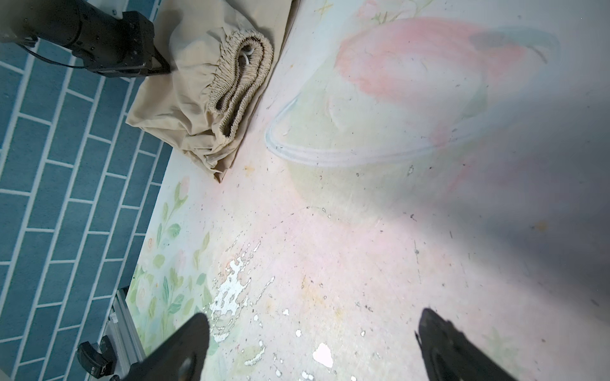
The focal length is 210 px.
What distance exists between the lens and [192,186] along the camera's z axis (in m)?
0.396

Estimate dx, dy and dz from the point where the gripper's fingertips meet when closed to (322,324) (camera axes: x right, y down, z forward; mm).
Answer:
(13, 63, 111)

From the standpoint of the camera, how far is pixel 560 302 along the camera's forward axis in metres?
0.123

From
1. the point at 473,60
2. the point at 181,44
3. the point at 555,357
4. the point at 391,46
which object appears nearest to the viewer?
the point at 555,357

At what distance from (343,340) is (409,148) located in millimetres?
168

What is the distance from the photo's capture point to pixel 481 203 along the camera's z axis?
15.1cm

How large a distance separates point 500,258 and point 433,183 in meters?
0.062

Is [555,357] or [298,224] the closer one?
[555,357]

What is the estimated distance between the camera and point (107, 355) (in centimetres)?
46.3

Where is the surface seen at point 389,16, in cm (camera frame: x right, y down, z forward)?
(8.1, -17.4, 21.9)

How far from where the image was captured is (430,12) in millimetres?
196

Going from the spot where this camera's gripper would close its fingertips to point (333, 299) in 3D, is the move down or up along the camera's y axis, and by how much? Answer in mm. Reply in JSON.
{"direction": "down", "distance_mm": 40}

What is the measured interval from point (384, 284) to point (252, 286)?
16.5cm

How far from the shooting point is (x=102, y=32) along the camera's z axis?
0.265 meters

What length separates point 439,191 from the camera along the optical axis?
16.7 cm

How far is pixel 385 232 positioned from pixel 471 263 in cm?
6.1

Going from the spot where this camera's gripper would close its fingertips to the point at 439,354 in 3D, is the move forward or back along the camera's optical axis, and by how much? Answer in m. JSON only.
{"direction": "back", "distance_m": 0.017}

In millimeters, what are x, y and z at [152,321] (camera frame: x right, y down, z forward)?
(-295, 216, 400)

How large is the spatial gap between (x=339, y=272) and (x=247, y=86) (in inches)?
10.85

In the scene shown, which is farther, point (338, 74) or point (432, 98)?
point (338, 74)

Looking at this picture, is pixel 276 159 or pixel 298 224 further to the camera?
pixel 276 159

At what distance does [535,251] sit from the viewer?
133 mm

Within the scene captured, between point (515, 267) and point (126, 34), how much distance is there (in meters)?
0.470

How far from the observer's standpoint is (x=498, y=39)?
0.162m

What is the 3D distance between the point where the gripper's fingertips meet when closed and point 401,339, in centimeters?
11.3

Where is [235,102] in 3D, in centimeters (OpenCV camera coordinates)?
(-10.8, -13.1, 31.3)

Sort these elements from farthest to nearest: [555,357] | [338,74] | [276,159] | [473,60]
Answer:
[276,159], [338,74], [473,60], [555,357]
